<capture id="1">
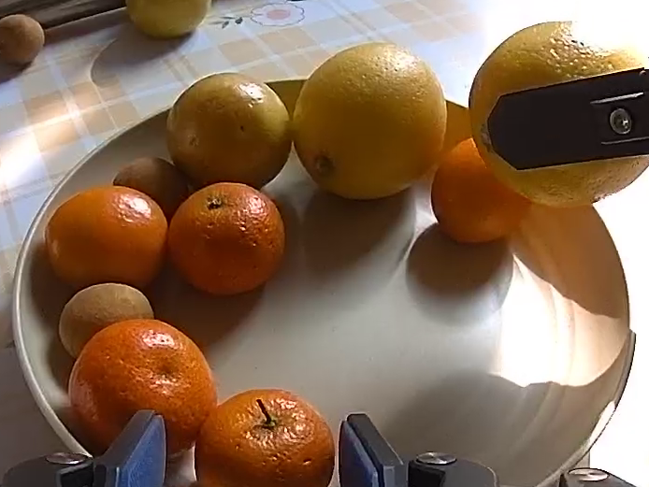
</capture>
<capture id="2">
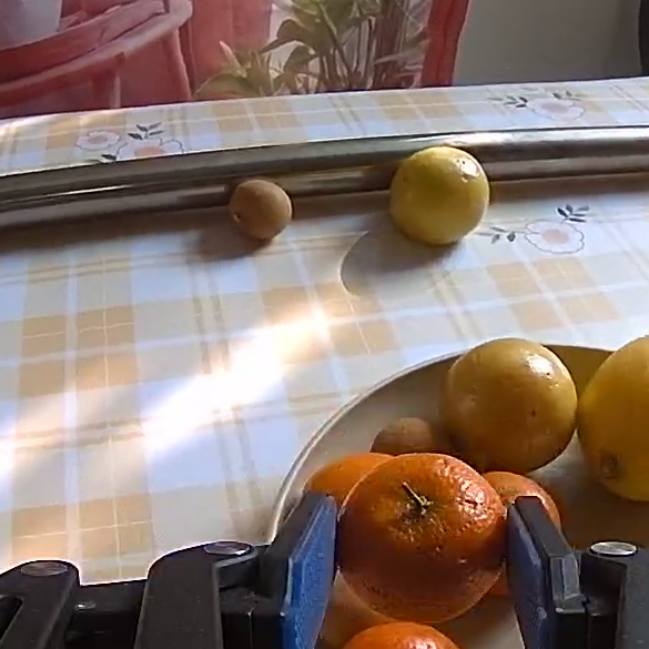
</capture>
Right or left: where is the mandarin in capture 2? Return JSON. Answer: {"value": "right"}
